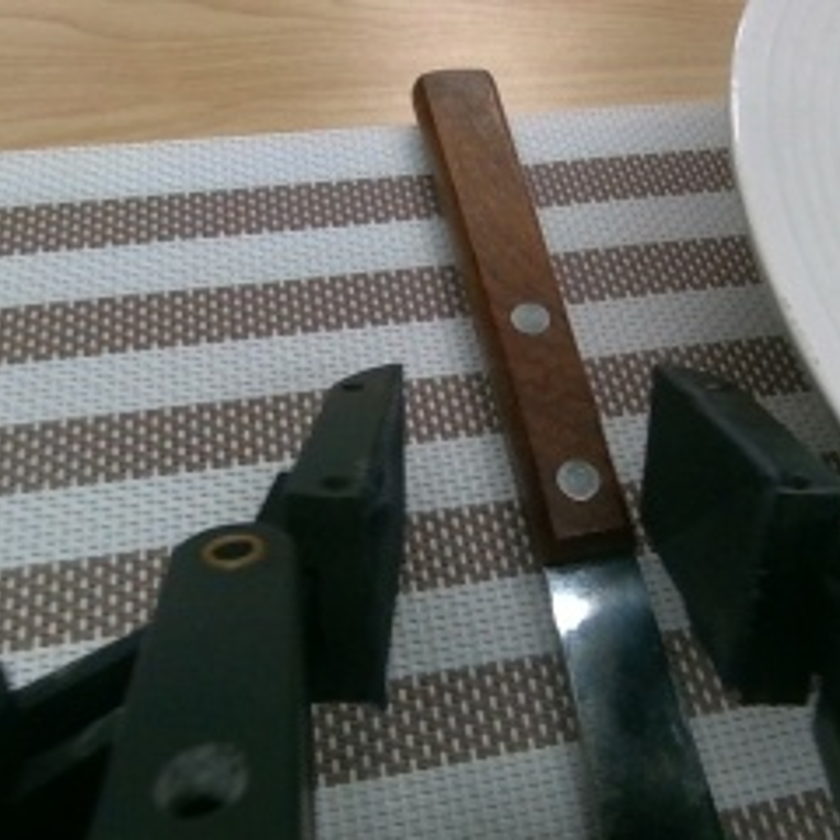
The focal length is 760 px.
> If the camera pans right, does the brown wooden handle leave the frame later or earlier than whatever is at the centre right now?
later
> Suppose the brown wooden handle gets nudged to the right in the picture; would it end up more centred?
no
